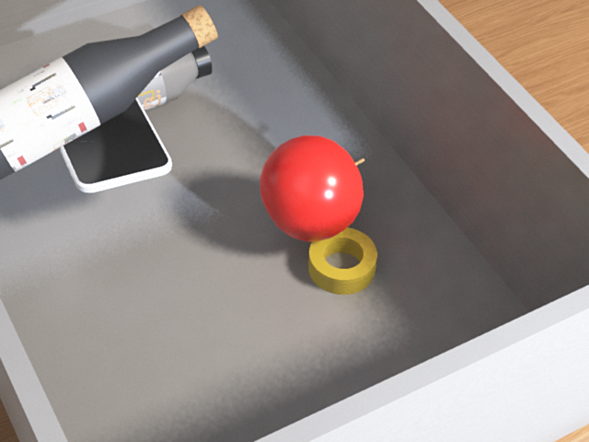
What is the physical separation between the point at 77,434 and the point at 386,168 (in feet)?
1.154

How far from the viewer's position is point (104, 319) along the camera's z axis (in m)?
0.863

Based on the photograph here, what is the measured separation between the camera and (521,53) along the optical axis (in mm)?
1080

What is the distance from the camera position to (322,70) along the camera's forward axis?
3.458 ft

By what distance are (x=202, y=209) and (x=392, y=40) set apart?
0.209 meters

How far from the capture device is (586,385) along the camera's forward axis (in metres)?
0.760

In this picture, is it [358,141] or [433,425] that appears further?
[358,141]

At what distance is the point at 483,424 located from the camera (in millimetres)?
716

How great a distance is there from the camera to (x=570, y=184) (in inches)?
30.06

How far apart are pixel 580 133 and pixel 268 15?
1.055 ft

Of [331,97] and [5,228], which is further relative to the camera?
[331,97]

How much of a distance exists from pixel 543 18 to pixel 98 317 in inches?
21.37

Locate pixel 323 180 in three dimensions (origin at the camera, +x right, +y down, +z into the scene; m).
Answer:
(0.022, -0.030, 0.839)

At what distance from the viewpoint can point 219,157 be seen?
978 mm

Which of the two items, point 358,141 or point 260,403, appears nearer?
point 260,403

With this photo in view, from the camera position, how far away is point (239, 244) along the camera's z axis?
3.001 feet

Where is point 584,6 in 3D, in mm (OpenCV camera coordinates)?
(290, -214, 1129)
